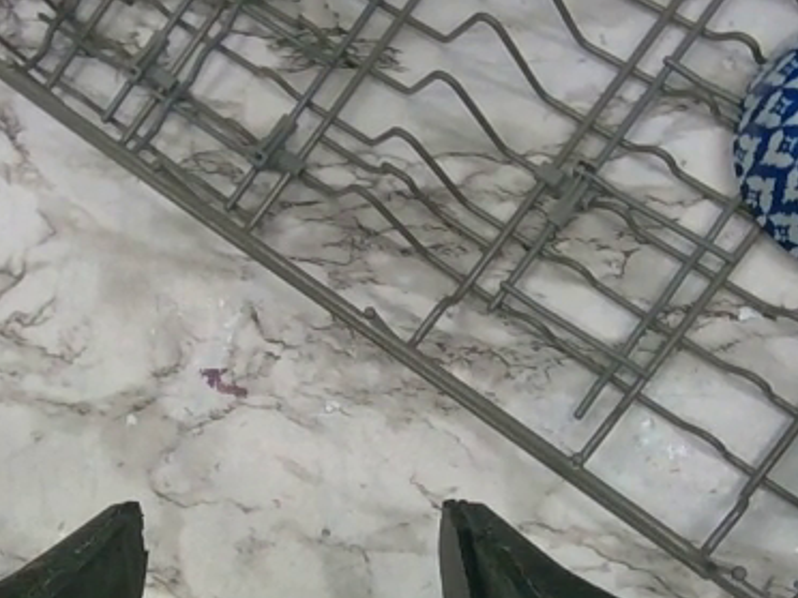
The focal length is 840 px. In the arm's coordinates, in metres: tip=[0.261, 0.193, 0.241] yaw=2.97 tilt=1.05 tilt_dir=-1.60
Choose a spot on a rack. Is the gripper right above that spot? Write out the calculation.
Rack: at (348, 80)
Where the gripper would land: (450, 536)
Error right in the picture: about -0.038 m
Error up in the picture: about 0.216 m
Picture right, in the arm's axes = (cos(yaw), sin(yaw)) = (cos(2.97), sin(2.97)) = (-0.985, 0.171)
Picture up, in the arm's axes = (-sin(yaw), cos(yaw)) = (-0.171, -0.985)
Move = error right * picture right + error up * picture up = -0.038 * (-0.985, 0.171) + 0.216 * (-0.171, -0.985) = (0.000, -0.219) m
Goal = tip + move = (0.261, 0.193) + (0.000, -0.219) = (0.261, -0.026) m
Distance to move = sqrt(0.000^2 + (-0.219)^2) = 0.219 m
Lined up (within 0.02 m)? 0.219 >= 0.02, so no
